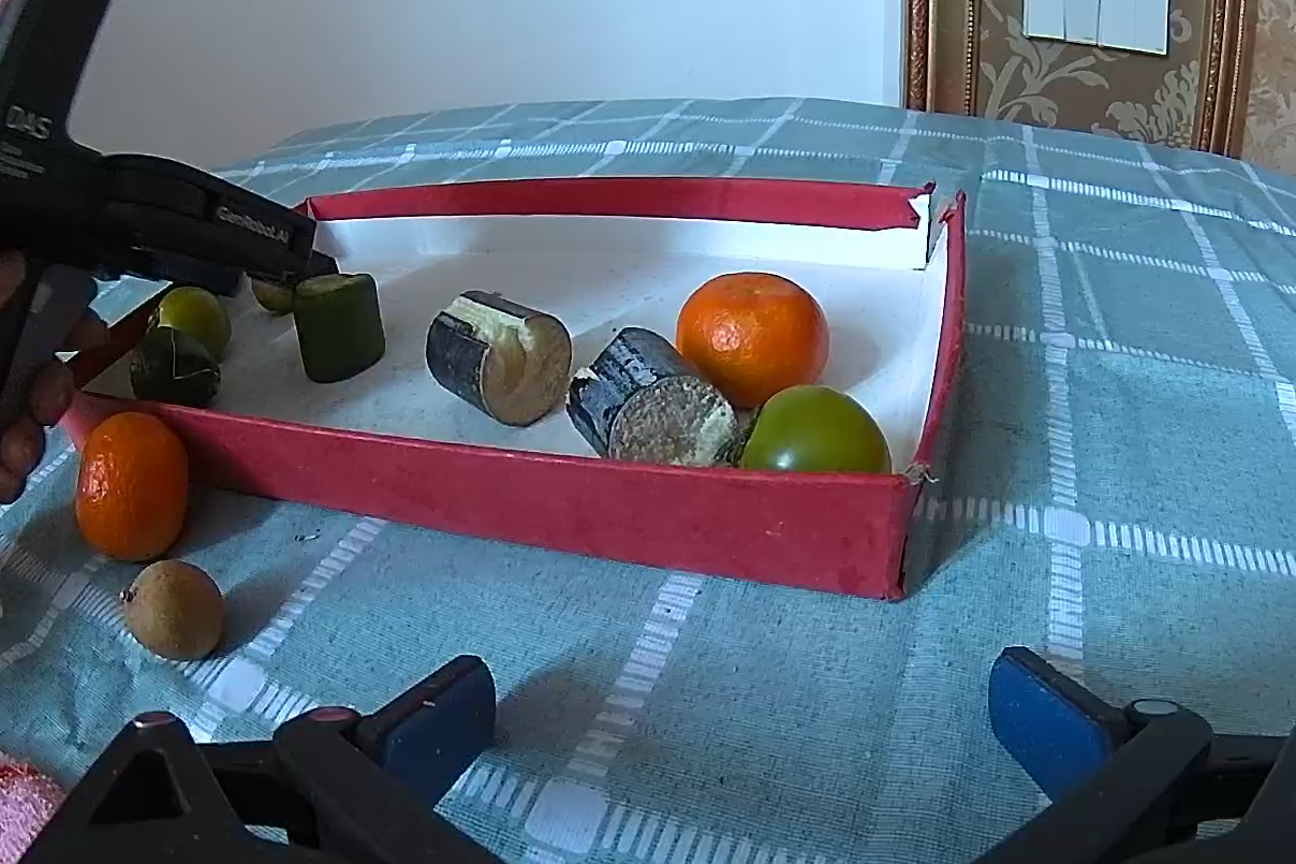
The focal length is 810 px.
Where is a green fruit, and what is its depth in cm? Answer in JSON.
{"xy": [819, 432], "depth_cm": 17.8}
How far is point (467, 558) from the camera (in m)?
0.192
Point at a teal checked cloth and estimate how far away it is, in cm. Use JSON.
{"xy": [1235, 423], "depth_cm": 23.1}
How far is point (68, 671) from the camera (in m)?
0.155
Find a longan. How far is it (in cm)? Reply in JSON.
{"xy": [175, 609], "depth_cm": 15.2}
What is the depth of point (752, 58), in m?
0.822
